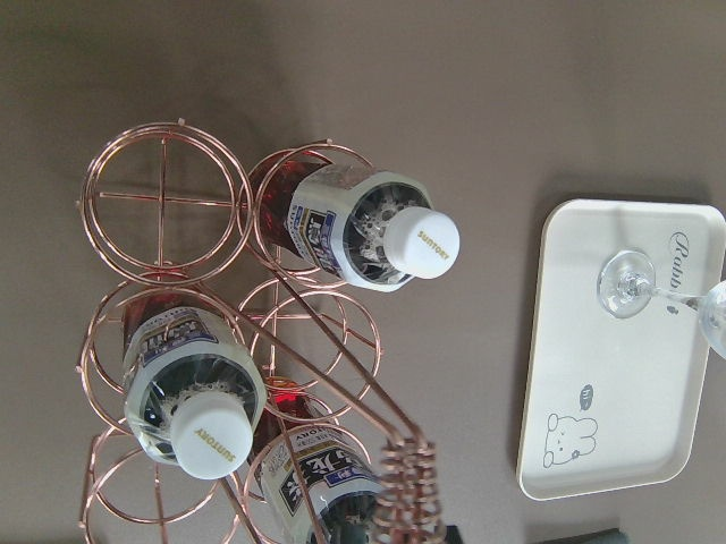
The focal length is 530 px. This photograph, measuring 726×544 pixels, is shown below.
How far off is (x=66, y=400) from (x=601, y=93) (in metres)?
0.526

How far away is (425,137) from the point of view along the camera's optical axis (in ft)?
1.465

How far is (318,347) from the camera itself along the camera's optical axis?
45.1 centimetres

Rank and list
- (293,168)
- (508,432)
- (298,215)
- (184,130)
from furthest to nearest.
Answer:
(508,432)
(184,130)
(293,168)
(298,215)

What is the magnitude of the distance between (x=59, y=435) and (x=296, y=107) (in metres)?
0.312

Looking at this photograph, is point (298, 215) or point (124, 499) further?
point (124, 499)

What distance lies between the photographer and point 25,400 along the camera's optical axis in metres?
0.392

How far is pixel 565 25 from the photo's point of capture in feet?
1.528

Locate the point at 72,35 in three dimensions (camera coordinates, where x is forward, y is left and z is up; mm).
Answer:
(359, 199, 164)

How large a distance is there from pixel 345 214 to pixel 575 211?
314mm

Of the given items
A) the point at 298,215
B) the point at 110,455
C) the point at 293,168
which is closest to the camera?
the point at 298,215

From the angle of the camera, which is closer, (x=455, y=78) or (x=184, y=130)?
(x=184, y=130)

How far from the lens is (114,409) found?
1.350 feet

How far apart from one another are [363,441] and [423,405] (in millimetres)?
65

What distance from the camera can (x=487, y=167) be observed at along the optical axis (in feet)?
1.534

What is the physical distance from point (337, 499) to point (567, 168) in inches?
14.29

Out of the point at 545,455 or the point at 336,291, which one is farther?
the point at 545,455

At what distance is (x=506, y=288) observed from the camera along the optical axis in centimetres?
49.6

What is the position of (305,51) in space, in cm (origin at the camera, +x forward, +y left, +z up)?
(40.6, 4.4, 17.2)

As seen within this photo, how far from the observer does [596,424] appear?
0.555 m

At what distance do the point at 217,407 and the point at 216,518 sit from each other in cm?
27.9

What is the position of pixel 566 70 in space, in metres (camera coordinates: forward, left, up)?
(0.474, -0.182, 0.184)

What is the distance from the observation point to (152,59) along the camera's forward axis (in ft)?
1.233
